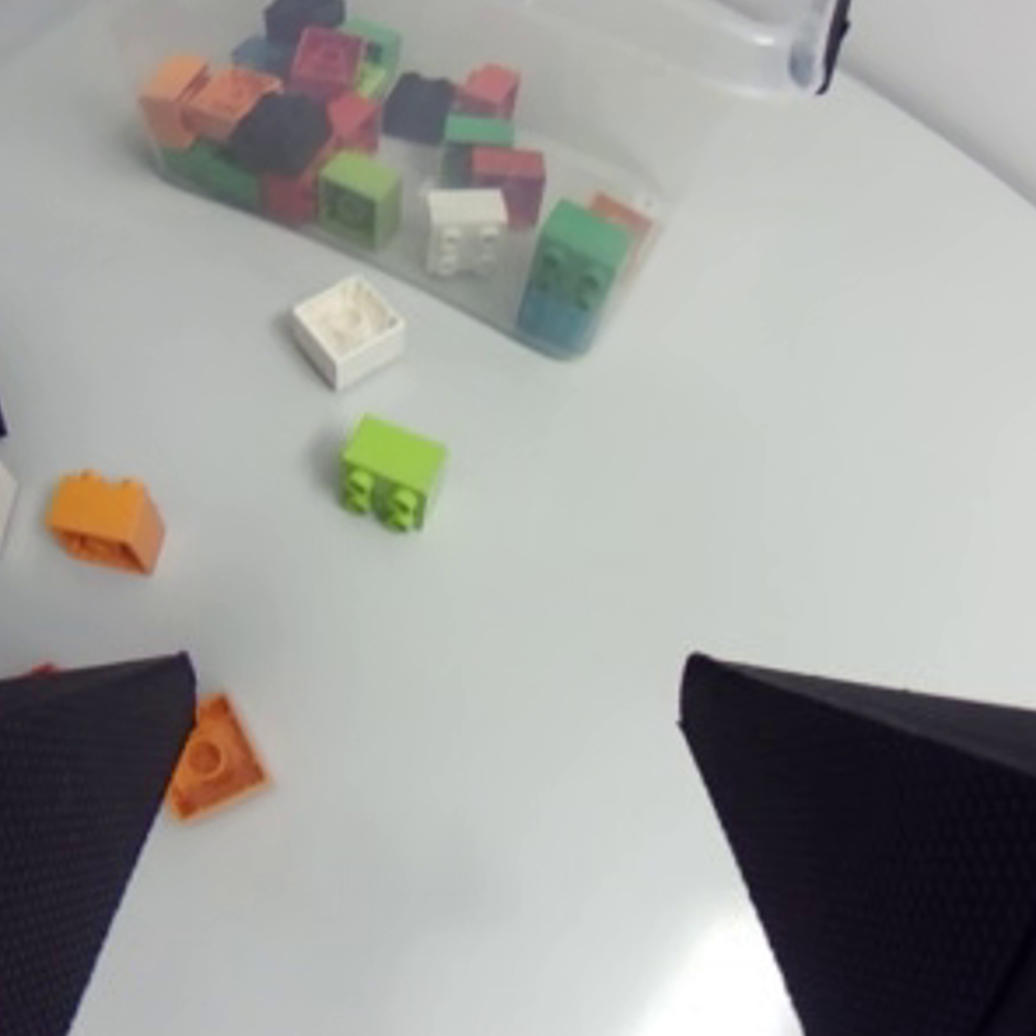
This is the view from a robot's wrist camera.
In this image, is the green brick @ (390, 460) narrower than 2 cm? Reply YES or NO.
NO
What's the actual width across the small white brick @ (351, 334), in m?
about 0.039 m
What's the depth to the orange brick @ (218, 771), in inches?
about 8.6 in
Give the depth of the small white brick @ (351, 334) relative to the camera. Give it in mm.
about 298 mm
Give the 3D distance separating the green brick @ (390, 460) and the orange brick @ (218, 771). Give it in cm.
about 11.4 cm
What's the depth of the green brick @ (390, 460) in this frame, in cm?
about 26.2 cm
